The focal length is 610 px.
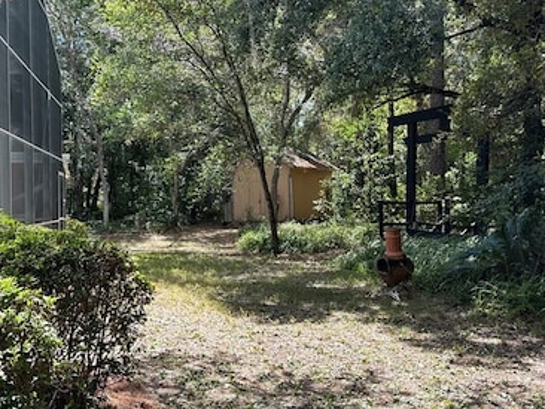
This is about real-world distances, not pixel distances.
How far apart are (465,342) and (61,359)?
169 inches

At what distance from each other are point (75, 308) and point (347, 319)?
14.1 feet

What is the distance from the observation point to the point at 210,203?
77.7ft

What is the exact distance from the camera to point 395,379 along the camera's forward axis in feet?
15.3

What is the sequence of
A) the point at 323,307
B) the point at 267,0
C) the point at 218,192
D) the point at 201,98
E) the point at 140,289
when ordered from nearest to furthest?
the point at 140,289, the point at 323,307, the point at 267,0, the point at 201,98, the point at 218,192

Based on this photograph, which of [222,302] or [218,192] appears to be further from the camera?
[218,192]

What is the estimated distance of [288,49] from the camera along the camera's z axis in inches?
457

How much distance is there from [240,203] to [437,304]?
51.8ft

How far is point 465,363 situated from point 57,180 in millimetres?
12205

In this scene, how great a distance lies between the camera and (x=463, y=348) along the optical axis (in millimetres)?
5659

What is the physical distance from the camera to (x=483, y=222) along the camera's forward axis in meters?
9.05

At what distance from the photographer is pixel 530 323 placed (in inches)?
262

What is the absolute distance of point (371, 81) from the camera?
1011 centimetres

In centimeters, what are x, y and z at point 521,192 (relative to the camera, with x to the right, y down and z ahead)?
(327, -15, 829)

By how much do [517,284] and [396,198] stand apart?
323 inches

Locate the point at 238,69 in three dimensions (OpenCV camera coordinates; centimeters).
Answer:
(-71, -280, 1255)

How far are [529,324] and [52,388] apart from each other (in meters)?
5.53

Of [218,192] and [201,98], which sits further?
[218,192]

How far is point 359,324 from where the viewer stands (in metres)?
6.62

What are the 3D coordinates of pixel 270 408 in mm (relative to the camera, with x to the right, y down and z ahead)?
(-20, 1343, 3994)

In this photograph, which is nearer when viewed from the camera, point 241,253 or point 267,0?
point 267,0

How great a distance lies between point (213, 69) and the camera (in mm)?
12724

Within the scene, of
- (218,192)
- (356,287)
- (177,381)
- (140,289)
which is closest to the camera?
(140,289)
